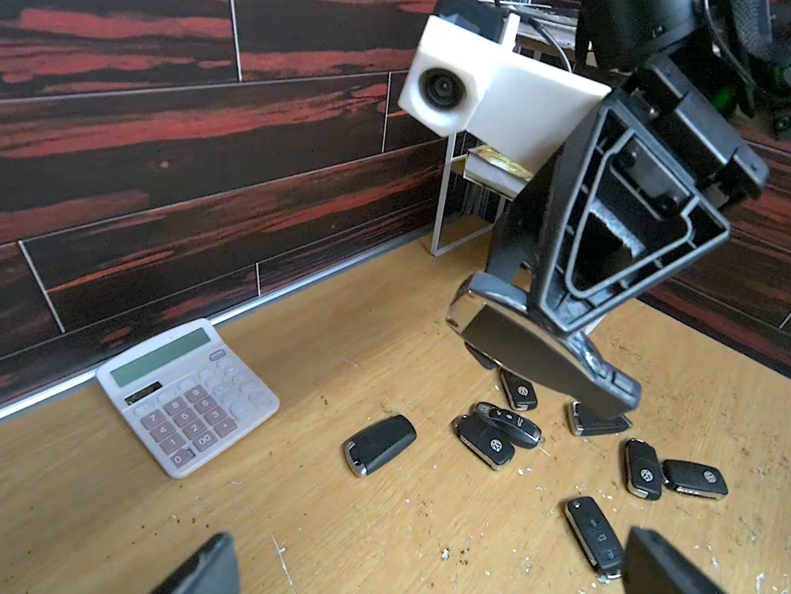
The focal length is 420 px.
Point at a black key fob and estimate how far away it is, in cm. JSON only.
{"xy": [387, 437], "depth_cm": 44.0}
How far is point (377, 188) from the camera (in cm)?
72.1
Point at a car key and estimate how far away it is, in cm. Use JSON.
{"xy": [696, 479], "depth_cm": 45.8}
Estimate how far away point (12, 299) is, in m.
0.411
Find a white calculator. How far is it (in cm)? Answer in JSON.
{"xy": [187, 395], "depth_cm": 44.0}
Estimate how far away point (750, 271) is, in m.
0.655
